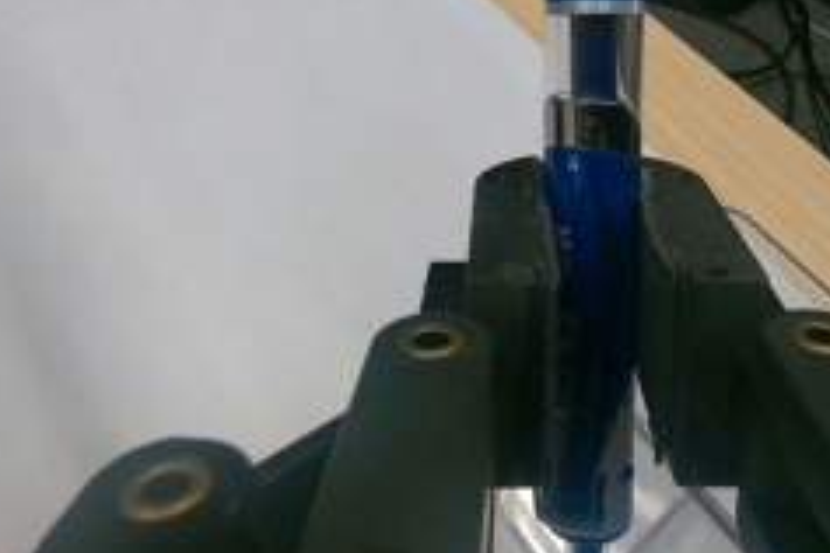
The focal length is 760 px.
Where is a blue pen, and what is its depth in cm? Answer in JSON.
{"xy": [583, 425], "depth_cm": 9.5}
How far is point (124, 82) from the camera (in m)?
0.314
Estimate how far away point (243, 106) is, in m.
0.316
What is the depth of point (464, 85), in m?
0.346
